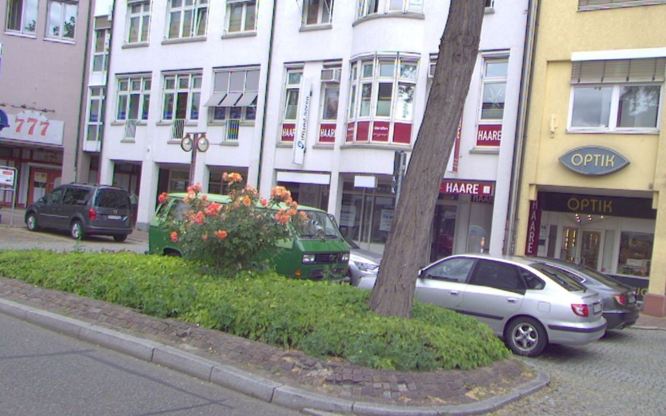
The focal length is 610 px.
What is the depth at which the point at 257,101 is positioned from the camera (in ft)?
78.9

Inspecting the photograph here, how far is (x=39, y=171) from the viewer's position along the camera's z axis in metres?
36.0

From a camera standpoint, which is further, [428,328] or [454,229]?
[454,229]

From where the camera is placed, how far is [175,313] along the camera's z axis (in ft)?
24.6

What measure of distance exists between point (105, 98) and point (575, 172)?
79.9ft

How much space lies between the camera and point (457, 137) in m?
7.12

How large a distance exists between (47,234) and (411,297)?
18.5 metres

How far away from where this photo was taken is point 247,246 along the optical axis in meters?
8.49

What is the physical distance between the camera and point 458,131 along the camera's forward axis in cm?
709

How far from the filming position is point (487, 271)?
376 inches

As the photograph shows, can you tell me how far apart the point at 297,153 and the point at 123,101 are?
12.3 meters

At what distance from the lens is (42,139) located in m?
33.0

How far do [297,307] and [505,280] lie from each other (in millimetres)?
3947

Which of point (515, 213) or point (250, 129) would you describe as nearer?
point (515, 213)

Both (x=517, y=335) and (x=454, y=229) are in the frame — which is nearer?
(x=517, y=335)

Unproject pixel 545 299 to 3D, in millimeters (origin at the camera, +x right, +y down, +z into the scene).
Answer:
(3222, 1336, 8836)

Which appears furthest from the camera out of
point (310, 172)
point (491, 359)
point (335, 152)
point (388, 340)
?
point (310, 172)

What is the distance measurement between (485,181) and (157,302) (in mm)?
12942

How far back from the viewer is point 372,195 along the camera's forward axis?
2388 cm

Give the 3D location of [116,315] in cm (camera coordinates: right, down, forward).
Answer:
(-251, 122, 739)

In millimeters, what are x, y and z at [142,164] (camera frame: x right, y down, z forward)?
(-9045, -1965, 30522)

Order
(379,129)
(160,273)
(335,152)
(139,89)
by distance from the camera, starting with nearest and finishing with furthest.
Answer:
(160,273) → (379,129) → (335,152) → (139,89)

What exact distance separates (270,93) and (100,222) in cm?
757
